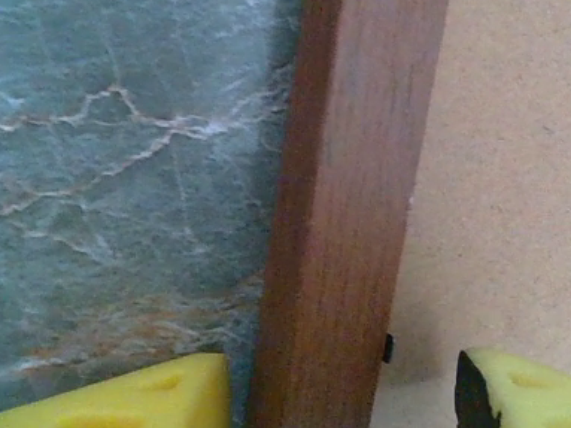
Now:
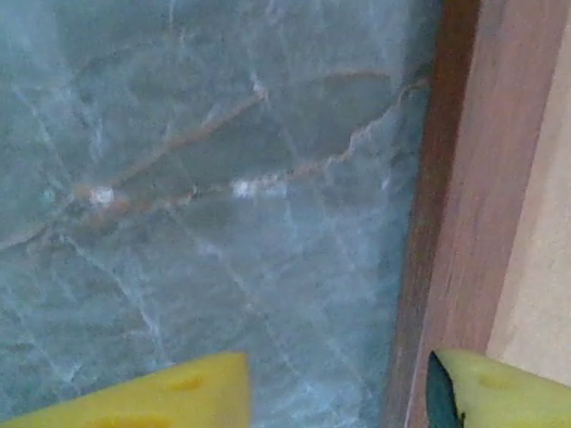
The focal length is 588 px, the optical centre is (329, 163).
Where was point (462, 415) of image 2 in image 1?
on the gripper
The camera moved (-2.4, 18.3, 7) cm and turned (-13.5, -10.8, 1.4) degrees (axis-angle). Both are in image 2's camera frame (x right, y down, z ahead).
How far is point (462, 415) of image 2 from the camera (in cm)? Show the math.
In image 1: it moves with the camera, so can't triangulate
Depth by eye ≈ 7.0 cm
